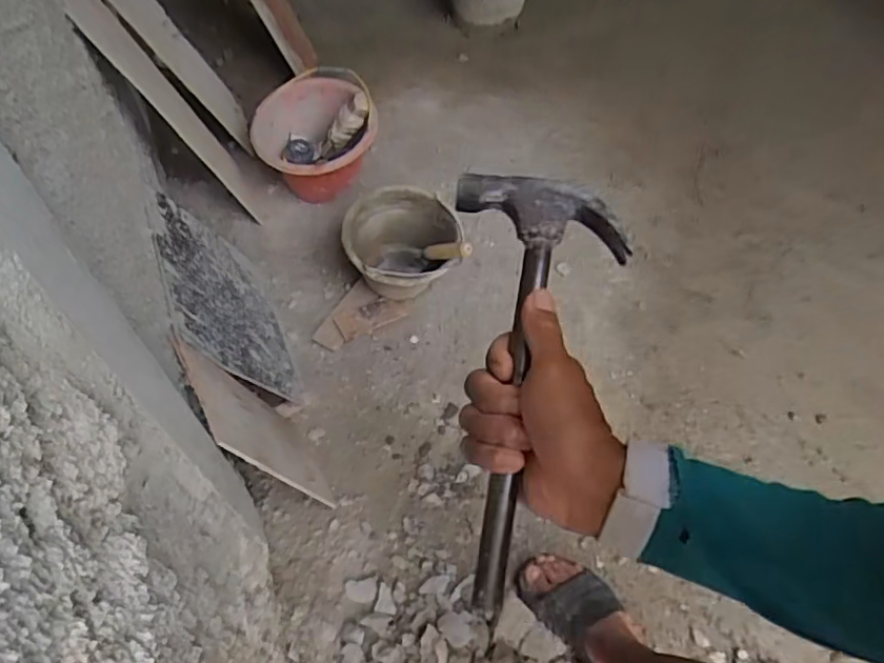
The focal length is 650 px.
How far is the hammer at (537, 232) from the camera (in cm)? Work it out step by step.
Edge pixels: (473, 173), (493, 621)
Physical span across the view: about 30.6 cm
Apparent span = sqrt((493 - 473)^2 + (621 - 173)^2) = 448 px
Distance = focal length * physical span / apparent span = 650 * 30.6 / 448 = 44.4 cm
